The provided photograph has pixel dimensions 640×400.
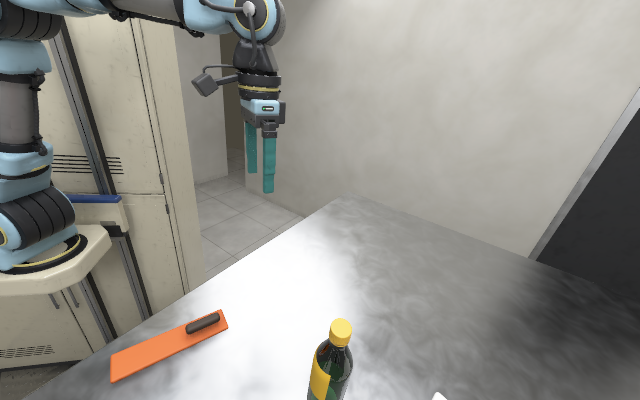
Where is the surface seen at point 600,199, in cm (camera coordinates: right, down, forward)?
(142.1, -0.3, 123.5)

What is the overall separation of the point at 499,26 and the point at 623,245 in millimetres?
1282

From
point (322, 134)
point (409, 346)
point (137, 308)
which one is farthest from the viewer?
point (322, 134)

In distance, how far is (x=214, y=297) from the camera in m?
0.536

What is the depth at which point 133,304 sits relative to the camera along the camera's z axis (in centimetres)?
88.8

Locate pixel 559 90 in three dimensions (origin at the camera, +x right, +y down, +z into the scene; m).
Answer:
(1.173, -0.536, 1.194)

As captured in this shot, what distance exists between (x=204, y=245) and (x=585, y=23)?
253.5cm

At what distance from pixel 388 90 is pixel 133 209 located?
1555 millimetres

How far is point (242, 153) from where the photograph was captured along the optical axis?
3.998m

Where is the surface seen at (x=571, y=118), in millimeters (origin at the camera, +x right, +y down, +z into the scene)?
(1240, -402, 1202)

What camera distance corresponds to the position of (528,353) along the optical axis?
0.505 metres

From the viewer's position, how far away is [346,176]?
2.029 metres

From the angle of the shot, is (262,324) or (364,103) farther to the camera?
(364,103)

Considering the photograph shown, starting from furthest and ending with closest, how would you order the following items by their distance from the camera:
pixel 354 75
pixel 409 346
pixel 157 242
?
pixel 354 75 → pixel 157 242 → pixel 409 346

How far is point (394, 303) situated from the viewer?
579 mm

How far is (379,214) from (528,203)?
1073 millimetres

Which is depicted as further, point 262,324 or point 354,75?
point 354,75

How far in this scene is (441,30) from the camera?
4.497 ft

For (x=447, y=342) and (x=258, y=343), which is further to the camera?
(x=447, y=342)

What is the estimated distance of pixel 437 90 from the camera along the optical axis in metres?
1.475

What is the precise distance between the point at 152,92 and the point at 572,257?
208.0 centimetres

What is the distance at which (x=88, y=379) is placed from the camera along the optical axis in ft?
1.244

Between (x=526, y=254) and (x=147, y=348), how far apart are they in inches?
74.86
